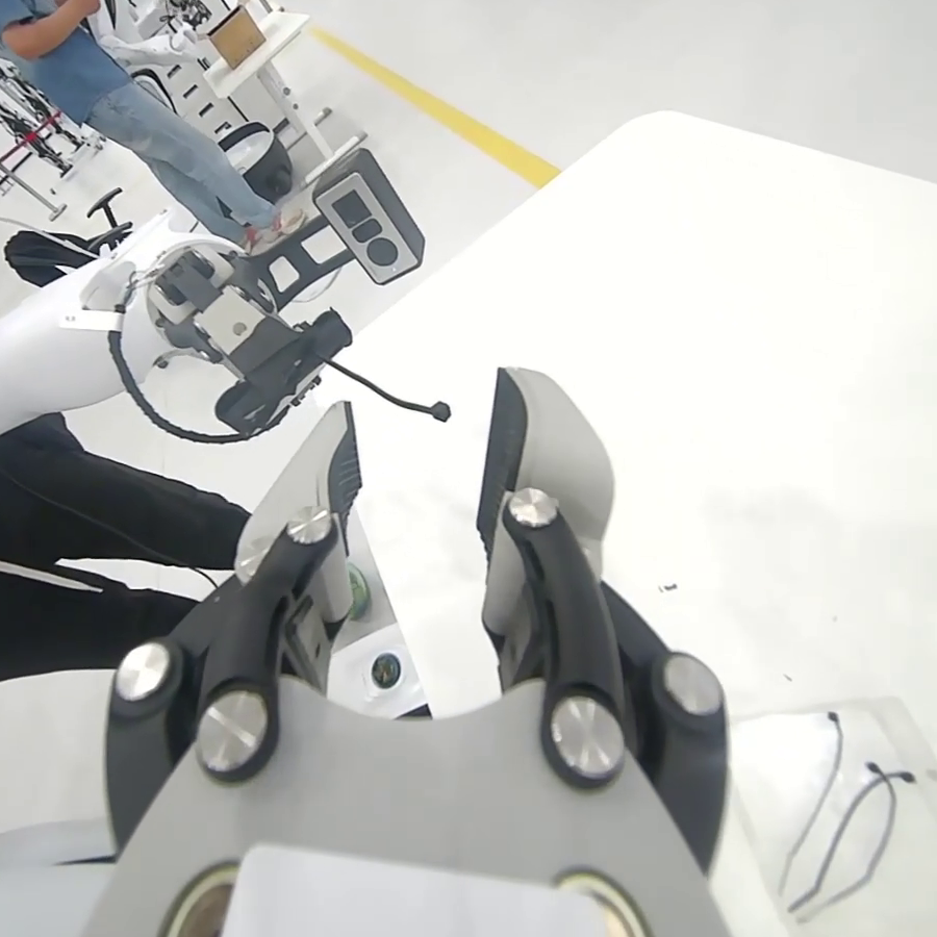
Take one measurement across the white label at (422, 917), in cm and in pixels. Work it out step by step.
Actual span ≈ 3.5 cm
Edge pixels: (228, 917), (601, 917)
Apparent span = 601 - 228 = 373 px
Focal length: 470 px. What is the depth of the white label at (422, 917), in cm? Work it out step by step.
Distance from the camera = focal length × actual span / apparent span = 470 × 3.5 / 373 = 4.4 cm
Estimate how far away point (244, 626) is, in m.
0.072
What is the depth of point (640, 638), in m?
0.070
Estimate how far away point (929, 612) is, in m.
0.269
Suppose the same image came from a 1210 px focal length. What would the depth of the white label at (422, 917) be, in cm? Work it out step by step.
Distance from the camera = focal length × actual span / apparent span = 1210 × 3.5 / 373 = 11.4 cm
